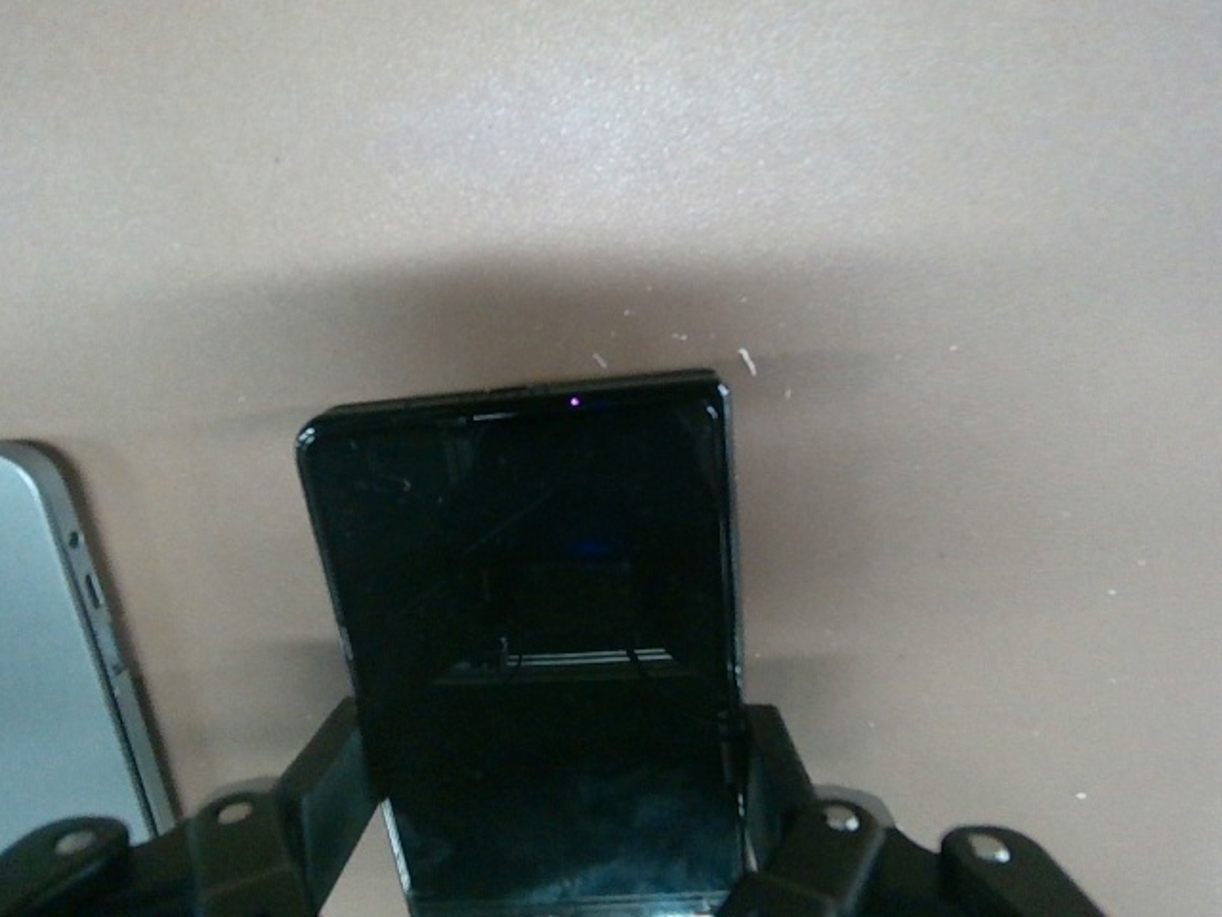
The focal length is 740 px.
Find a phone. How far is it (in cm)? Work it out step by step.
Position in the image: (527, 543)
Edges: (348, 659), (739, 640)
Size in pixels = sqrt((739 - 348)^2 + (659 - 640)^2) = 391 px
Actual size ≈ 7.0 cm
Distance from the camera = focal length * actual size / size in pixels = 740 * 7.0 / 391 = 13.2 cm
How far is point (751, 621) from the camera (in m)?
0.16
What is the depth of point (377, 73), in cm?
13.3
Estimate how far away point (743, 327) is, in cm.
14.6
